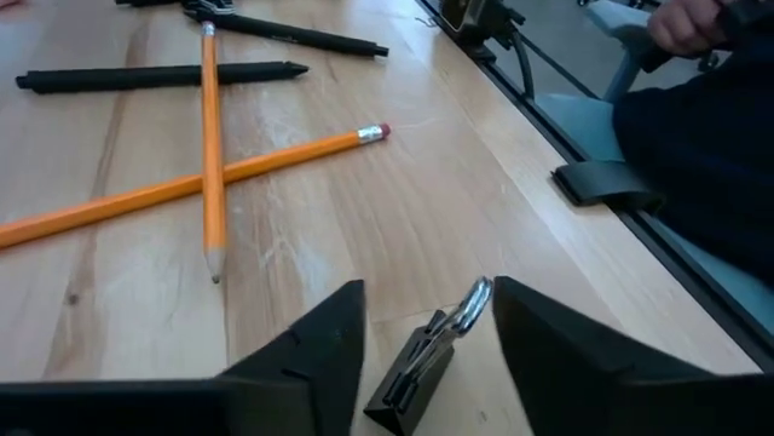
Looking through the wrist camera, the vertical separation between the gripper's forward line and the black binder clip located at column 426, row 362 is 2.3 centimeters down.
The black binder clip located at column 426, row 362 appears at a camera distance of 11.5 centimeters.
